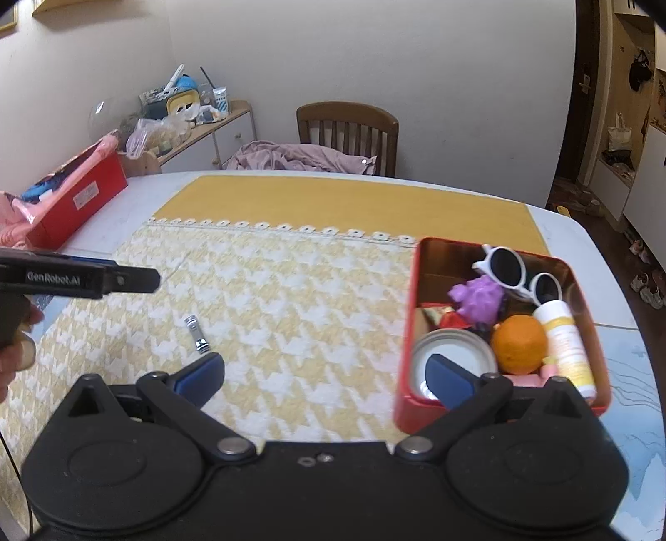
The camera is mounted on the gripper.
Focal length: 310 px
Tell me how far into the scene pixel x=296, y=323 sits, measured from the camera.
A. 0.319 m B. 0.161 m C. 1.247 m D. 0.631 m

A

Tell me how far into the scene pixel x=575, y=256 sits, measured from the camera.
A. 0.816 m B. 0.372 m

B

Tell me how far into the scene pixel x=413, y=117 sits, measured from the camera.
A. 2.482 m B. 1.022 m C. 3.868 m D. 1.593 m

B

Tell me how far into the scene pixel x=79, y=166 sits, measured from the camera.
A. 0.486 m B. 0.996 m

A

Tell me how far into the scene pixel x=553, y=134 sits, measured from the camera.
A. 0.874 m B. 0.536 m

A

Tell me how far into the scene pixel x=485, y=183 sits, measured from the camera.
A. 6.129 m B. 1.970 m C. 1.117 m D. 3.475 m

C

